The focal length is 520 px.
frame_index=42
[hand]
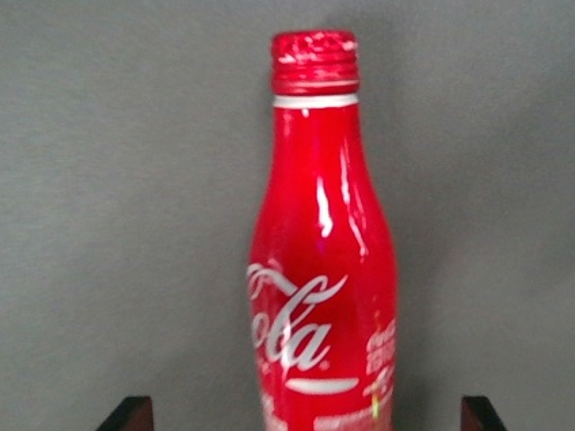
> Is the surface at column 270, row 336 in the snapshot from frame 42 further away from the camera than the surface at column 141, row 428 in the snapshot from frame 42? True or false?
True.
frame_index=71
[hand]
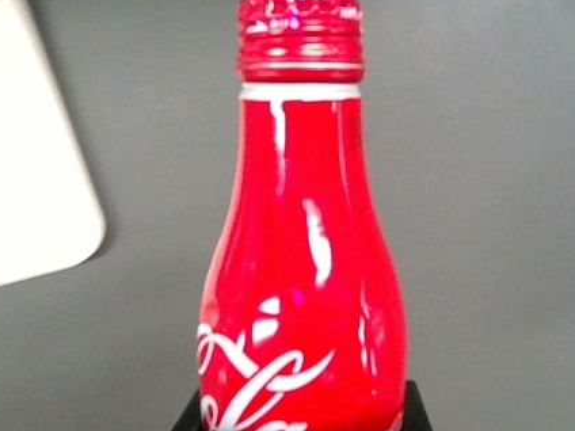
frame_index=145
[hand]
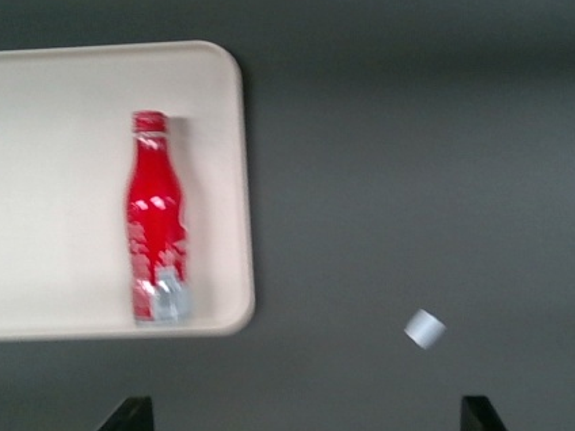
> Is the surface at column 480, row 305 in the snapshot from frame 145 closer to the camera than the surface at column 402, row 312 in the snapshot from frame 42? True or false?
False.
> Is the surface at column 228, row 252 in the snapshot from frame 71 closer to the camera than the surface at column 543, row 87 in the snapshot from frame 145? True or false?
True.
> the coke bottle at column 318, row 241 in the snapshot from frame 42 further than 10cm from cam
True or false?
True.
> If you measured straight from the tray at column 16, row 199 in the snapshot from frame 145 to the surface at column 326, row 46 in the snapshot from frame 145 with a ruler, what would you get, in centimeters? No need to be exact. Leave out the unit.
33
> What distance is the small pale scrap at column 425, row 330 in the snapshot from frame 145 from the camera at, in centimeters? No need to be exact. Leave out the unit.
49
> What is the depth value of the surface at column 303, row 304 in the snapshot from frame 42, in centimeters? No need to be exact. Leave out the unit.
15
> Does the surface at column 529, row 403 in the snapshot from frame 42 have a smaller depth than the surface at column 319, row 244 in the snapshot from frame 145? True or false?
True.
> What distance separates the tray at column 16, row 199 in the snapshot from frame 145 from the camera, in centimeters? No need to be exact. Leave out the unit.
53
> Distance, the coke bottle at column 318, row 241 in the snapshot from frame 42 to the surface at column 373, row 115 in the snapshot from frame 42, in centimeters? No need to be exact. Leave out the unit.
6
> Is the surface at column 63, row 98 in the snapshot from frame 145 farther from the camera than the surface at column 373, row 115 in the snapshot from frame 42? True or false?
True.
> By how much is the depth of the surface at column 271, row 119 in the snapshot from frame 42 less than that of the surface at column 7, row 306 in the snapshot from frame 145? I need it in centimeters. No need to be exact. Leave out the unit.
34
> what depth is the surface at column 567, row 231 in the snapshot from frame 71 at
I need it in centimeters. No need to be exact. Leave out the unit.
47
